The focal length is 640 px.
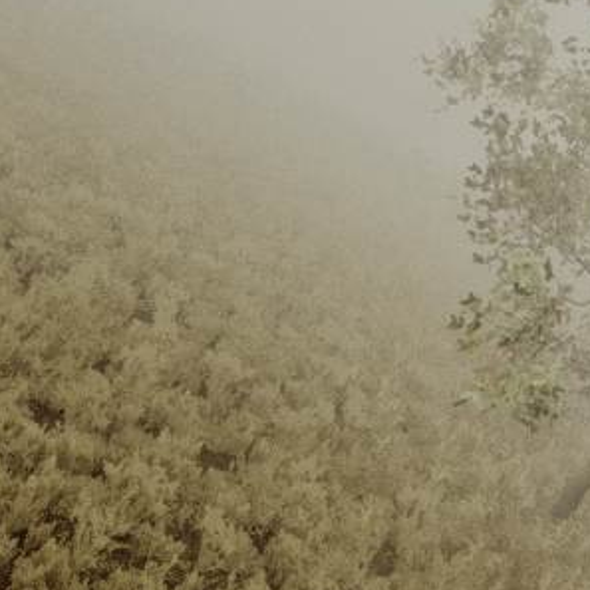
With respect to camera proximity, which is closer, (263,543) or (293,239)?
(263,543)

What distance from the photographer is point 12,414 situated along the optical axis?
637 cm

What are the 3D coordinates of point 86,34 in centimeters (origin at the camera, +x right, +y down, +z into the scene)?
(-807, -1054, 2735)

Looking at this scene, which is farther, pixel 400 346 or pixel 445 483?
pixel 400 346

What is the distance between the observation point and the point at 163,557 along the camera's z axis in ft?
19.5

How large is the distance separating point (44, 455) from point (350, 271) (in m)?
9.65

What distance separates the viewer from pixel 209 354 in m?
8.11

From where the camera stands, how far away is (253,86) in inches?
1187

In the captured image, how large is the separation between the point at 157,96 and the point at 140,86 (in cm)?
105

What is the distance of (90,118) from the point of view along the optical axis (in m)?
16.1

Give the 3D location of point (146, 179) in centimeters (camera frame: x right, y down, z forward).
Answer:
(-288, -238, 1371)

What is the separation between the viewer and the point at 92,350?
7983mm

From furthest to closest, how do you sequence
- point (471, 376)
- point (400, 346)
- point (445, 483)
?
1. point (471, 376)
2. point (400, 346)
3. point (445, 483)

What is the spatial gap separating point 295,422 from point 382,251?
35.0ft

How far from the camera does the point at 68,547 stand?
5.70 meters

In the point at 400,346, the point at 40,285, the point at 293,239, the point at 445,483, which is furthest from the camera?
the point at 293,239

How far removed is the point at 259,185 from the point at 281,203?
294 cm

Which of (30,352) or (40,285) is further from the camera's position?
(40,285)

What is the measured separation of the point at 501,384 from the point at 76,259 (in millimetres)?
6509

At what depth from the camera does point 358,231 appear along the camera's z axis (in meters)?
18.5

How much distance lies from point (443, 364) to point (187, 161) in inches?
326

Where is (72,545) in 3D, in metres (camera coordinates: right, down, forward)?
(-1.72, 2.01, 5.74)

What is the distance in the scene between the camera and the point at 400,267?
17.1m
